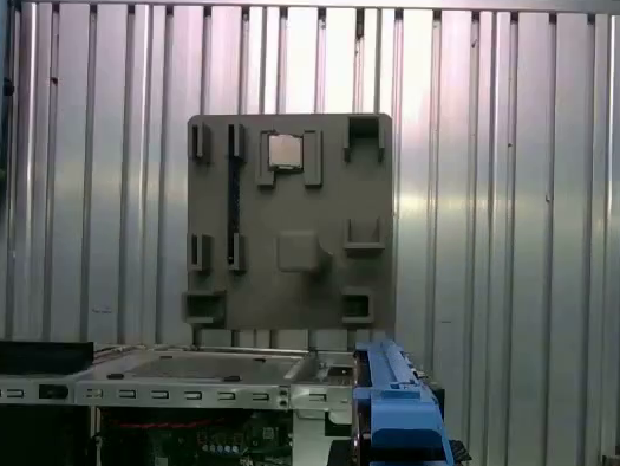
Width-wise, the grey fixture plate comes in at 20.7 centimeters.
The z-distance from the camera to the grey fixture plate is 47.3 centimeters.
